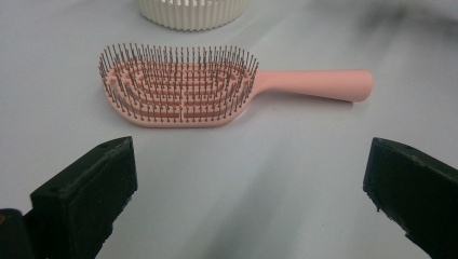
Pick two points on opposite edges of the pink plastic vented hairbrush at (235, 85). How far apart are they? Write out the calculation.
True size ≈ 22.0 cm
Edge pixels: (104, 85), (372, 85)
Size in the image = 372 − 104 = 268 px
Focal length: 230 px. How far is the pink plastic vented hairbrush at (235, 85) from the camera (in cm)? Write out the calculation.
Depth = focal length × true size / size in the image = 230 × 22.0 / 268 = 18.9 cm
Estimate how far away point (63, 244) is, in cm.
5.5
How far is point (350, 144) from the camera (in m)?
0.19
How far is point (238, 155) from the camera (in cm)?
17.7
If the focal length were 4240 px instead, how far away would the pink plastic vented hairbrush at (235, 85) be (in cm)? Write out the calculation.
Depth = focal length × true size / size in the image = 4240 × 22.0 / 268 = 348.1 cm
